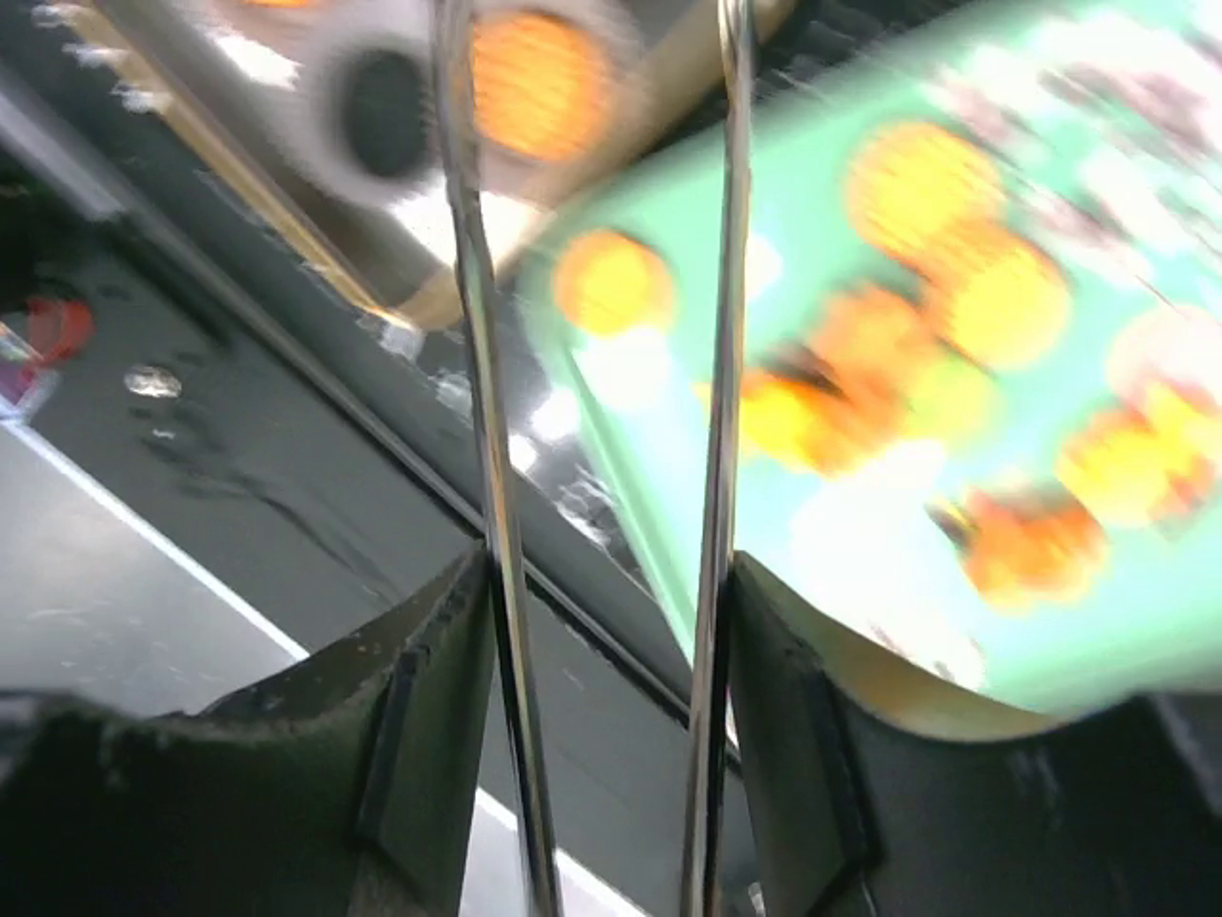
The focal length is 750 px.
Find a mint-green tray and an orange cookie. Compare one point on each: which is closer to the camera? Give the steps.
Mint-green tray: at (854, 543), depth: about 35.9 cm
Orange cookie: at (919, 180), depth: about 28.6 cm
Depths: 28.6 < 35.9
Closer: orange cookie
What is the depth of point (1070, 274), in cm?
30.5
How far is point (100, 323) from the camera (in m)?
0.340
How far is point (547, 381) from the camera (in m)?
0.342
